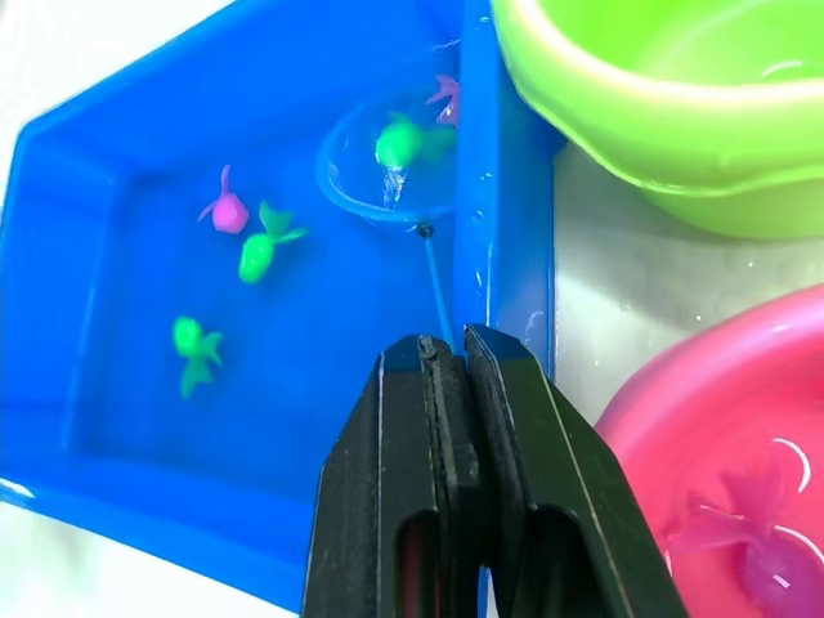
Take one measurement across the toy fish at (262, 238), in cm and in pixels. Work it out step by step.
Actual size ≈ 3.1 cm
Edges: (241, 260), (290, 212)
Size in the image = √((290 - 241)² + (260 - 212)²) = 69 px
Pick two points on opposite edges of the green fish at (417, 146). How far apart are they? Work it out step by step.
Actual size ≈ 2.7 cm
Edges: (379, 137), (445, 153)
Size in the image = √((445 - 379)² + (153 - 137)²) = 68 px
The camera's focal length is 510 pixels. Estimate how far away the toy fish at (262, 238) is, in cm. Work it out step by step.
Distance = focal length × actual size / size in the image = 510 × 3.1 / 69 = 22.9 cm
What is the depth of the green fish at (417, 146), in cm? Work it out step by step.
Distance = focal length × actual size / size in the image = 510 × 2.7 / 68 = 20.2 cm
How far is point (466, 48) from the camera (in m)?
0.128
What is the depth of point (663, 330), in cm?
15.3
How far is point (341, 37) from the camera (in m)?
0.189
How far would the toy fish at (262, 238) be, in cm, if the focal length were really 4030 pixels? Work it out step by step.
Distance = focal length × actual size / size in the image = 4030 × 3.1 / 69 = 181.1 cm
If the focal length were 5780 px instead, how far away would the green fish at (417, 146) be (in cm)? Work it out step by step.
Distance = focal length × actual size / size in the image = 5780 × 2.7 / 68 = 229.5 cm
